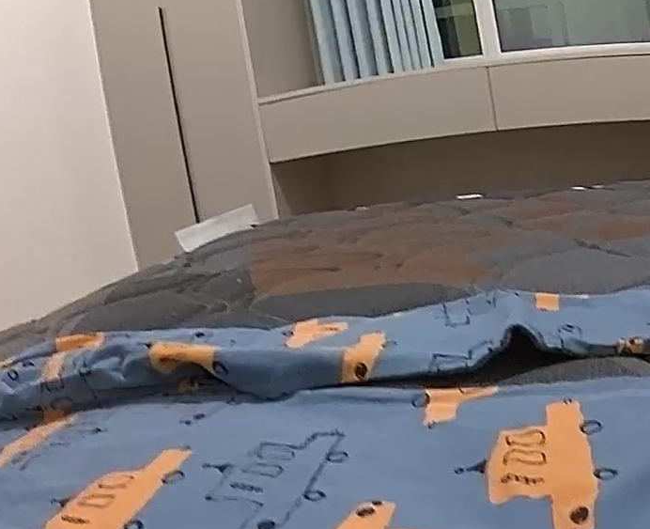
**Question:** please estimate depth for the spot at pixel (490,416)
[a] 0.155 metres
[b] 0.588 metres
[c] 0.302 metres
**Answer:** c

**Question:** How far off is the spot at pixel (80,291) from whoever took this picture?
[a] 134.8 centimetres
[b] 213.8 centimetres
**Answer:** b

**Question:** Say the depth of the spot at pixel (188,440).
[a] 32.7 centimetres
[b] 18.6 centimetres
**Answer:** a

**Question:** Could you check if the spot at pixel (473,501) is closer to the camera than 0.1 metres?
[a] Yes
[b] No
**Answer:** b

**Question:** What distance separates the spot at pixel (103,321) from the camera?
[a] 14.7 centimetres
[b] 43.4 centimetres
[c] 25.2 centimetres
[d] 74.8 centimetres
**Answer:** d

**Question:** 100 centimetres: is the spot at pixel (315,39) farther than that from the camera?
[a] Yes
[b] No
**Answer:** a

